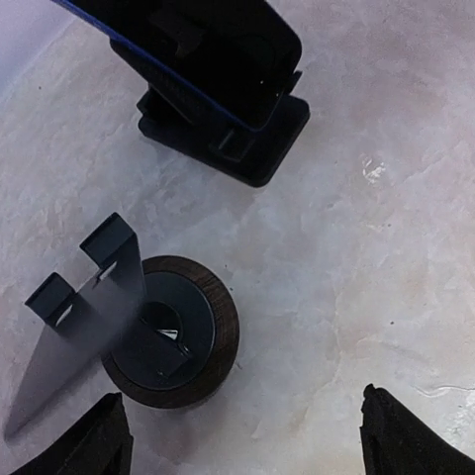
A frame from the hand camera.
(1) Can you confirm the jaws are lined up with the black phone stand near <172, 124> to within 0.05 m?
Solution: No.
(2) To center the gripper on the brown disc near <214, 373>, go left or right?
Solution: Left.
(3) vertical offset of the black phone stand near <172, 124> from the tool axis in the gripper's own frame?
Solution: 0.055 m up.
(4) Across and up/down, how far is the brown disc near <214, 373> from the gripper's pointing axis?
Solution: 0.015 m left, then 0.060 m down.
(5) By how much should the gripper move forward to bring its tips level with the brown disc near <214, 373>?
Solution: 0.069 m.
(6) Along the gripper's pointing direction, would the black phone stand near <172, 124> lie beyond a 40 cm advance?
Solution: No.
